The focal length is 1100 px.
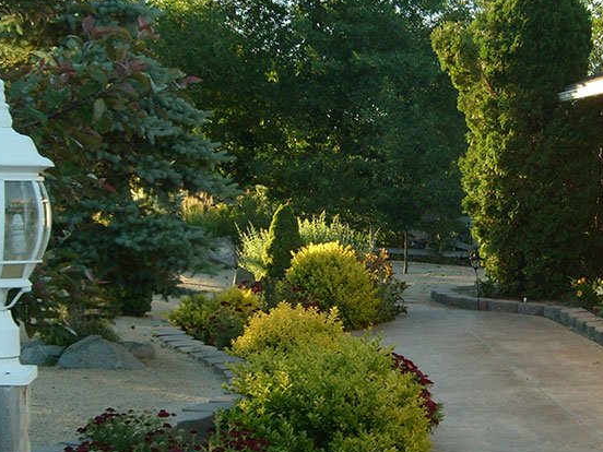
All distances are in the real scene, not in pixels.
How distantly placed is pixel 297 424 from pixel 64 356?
345 cm

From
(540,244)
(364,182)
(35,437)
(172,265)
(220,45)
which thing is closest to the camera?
(35,437)

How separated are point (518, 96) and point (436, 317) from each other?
120 inches

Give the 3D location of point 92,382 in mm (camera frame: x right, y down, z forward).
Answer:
(-1570, 1185, 8473)

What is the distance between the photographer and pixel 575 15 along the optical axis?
14.2 meters

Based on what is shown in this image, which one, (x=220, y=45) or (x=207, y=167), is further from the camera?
(x=220, y=45)

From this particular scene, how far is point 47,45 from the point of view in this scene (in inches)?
366

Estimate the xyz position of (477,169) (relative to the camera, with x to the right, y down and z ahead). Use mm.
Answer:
(2378, -760, 14676)

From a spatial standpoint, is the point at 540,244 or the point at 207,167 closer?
the point at 207,167

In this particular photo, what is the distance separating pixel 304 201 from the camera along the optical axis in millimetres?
23648

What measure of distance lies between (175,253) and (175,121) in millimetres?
1091

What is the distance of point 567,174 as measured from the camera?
14.3 meters

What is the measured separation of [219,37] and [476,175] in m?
14.1

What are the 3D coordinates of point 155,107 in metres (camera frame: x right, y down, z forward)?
(-1.14, -0.94, 8.83)

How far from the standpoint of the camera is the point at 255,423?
6227 millimetres

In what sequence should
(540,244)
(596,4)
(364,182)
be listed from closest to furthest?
(540,244), (364,182), (596,4)

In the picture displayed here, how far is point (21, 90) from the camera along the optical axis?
3351 mm

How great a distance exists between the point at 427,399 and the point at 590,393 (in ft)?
8.41

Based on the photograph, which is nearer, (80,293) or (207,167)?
(80,293)

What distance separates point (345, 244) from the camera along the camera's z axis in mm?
14828

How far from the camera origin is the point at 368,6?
1086 inches

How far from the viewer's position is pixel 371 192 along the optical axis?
2312cm

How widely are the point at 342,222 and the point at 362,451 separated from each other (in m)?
16.5
